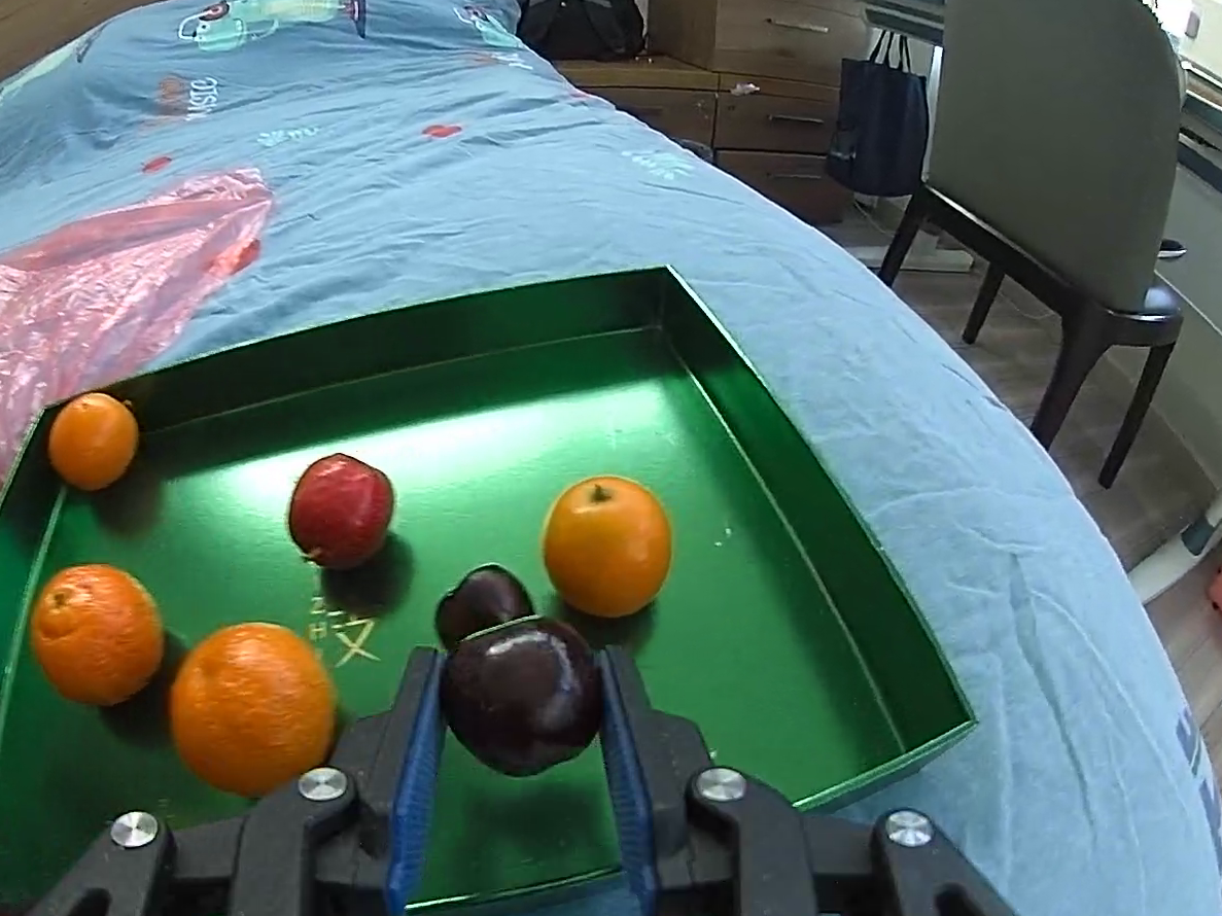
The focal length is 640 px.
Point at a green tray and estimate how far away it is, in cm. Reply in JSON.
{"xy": [744, 449], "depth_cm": 22.2}
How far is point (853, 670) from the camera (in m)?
0.163
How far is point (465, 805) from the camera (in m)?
0.149
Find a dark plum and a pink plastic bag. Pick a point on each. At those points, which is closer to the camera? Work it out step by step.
Dark plum: pixel (482, 598), depth ≈ 15.9 cm
Pink plastic bag: pixel (106, 294), depth ≈ 34.3 cm
Depths: 15.9 < 34.3
Answer: dark plum
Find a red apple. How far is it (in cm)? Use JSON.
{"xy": [340, 511], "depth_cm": 18.2}
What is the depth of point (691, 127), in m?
1.310
